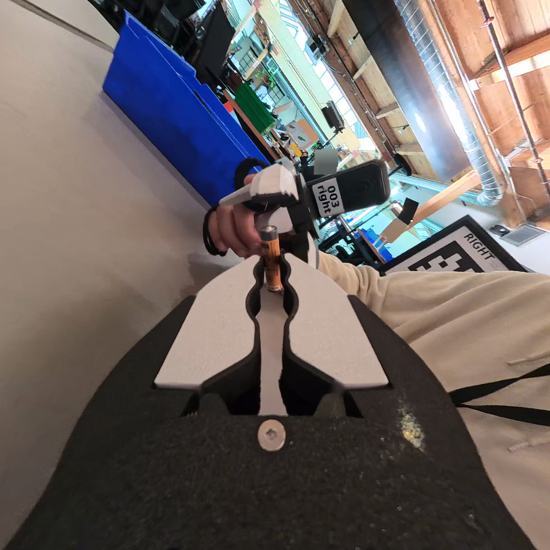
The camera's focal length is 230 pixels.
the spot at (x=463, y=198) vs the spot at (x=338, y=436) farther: spot at (x=463, y=198)
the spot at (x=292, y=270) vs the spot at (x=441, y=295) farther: spot at (x=441, y=295)
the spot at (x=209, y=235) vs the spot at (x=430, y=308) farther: spot at (x=430, y=308)
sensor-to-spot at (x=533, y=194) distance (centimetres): 358.3
